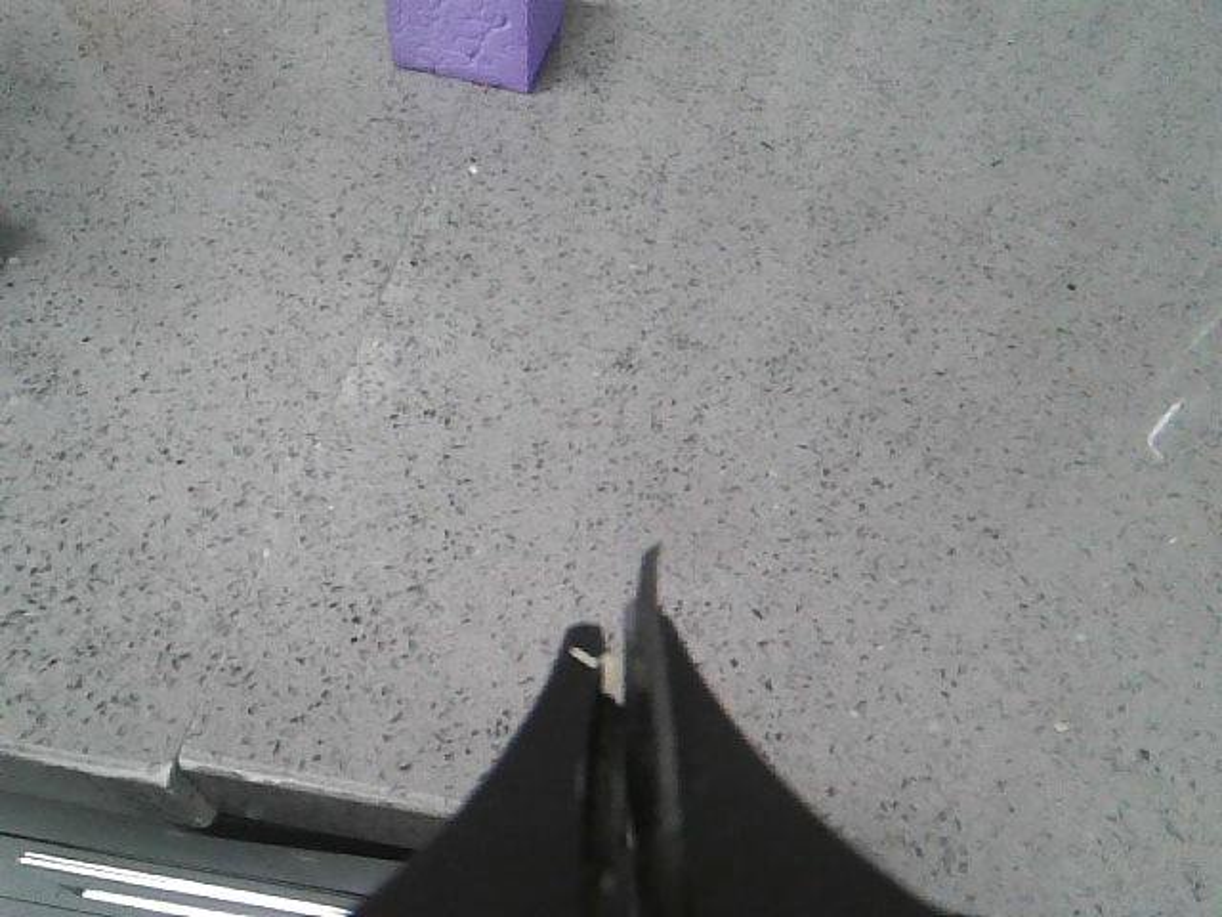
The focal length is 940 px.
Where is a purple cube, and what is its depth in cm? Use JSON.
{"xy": [474, 39], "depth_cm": 37.8}
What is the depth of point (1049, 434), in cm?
30.1
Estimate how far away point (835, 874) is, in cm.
6.5
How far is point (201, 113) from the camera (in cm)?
36.7
